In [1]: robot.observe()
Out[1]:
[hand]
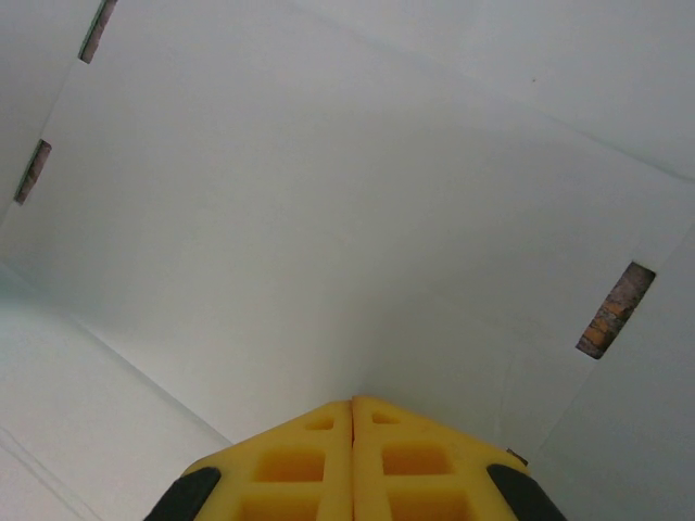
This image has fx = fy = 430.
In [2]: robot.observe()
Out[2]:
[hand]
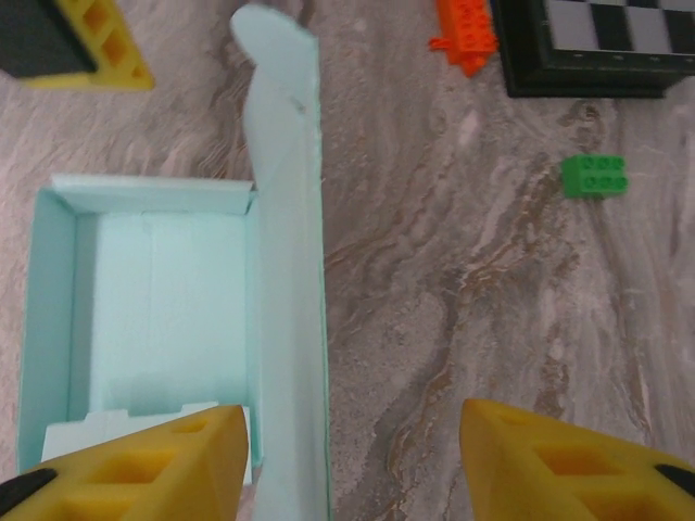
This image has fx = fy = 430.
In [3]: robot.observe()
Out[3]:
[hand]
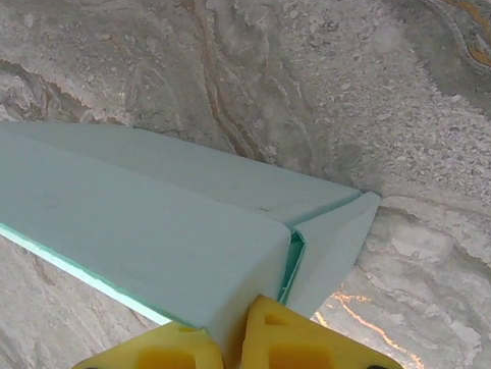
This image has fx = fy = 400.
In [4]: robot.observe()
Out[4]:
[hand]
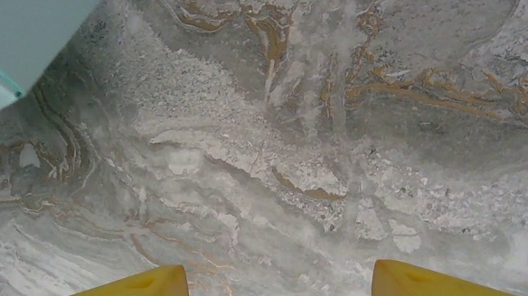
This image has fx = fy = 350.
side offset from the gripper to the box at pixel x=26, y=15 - left: 0.11 meters
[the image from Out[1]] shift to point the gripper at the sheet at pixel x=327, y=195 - left: 0.01 meters / up: 0.04 meters
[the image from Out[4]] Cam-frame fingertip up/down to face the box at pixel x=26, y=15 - up
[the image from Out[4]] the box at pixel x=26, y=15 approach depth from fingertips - 0.10 meters
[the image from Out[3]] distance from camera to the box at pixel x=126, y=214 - 0.11 meters
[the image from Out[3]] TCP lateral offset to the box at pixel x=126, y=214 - left: 0.03 meters
